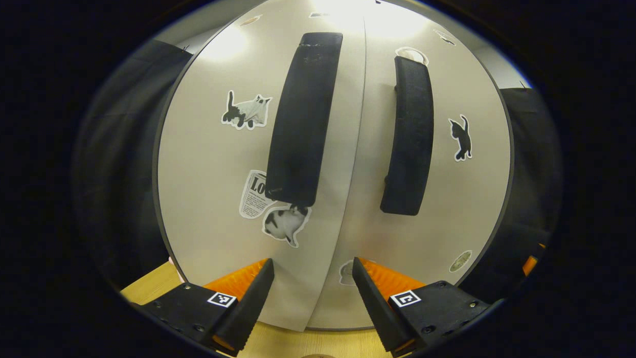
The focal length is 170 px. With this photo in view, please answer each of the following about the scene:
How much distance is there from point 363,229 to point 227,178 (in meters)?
0.131

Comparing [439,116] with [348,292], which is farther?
[348,292]

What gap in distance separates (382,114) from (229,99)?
5.49 inches

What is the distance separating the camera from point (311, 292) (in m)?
0.140

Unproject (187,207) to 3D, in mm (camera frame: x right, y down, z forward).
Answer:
(-146, 35, 139)

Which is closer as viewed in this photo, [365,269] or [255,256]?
[365,269]

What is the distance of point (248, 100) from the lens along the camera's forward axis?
0.122 m

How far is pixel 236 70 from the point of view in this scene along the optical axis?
118 millimetres

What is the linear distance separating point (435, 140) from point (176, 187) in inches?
10.96

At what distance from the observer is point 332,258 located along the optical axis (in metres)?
0.135

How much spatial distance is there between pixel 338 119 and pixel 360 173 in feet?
0.167

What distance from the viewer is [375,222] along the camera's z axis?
130mm

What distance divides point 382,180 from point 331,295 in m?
0.154

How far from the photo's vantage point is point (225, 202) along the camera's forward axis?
0.134 metres

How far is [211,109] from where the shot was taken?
12.5 centimetres

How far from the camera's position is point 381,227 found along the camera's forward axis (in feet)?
0.426

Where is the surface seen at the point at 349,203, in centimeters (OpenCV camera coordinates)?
(2.5, 2.3, 12.8)

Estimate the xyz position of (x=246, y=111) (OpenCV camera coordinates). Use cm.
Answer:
(-6.3, -6.8, 12.3)

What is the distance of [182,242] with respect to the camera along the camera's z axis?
0.147m

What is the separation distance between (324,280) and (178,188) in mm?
199
